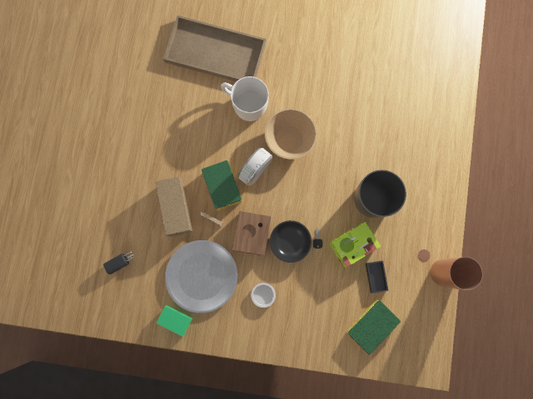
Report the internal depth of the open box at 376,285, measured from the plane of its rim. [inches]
0.6
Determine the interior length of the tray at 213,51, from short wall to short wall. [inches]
8.1
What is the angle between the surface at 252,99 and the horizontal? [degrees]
0
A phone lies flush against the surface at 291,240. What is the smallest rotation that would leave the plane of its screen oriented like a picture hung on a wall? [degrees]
90
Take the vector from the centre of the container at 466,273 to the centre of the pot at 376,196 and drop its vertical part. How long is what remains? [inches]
8.9
